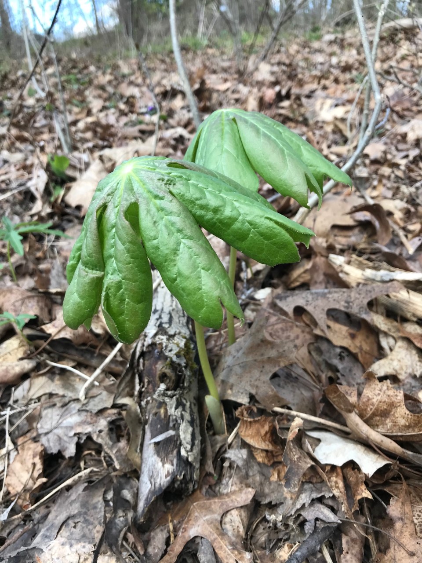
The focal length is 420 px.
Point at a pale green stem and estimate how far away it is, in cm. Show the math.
Position in the image: (209, 382)
Edge pixels: (196, 321), (220, 433)
Apparent span = sqrt((220 - 196)**2 + (433 - 321)**2) = 115 px
Real span ~ 7.8 cm
Distance = focal length * real span / apparent span = 420 * 7.8 / 115 = 28.5 cm
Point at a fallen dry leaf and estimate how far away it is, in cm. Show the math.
Position in the image: (335, 301)
Edge pixels: (278, 306), (400, 288)
Apparent span = sqrt((400 - 278)**2 + (306 - 288)**2) = 123 px
Real span ~ 10.1 cm
Distance = focal length * real span / apparent span = 420 * 10.1 / 123 = 34.5 cm
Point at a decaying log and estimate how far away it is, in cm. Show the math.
Position in the image: (166, 403)
Edge pixels: (141, 520), (163, 283)
Apparent span = sqrt((163 - 141)**2 + (520 - 283)**2) = 238 px
Real span ~ 16.5 cm
Distance = focal length * real span / apparent span = 420 * 16.5 / 238 = 29.1 cm
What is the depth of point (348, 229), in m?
0.445
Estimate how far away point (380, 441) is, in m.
0.257
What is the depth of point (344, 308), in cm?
33.5
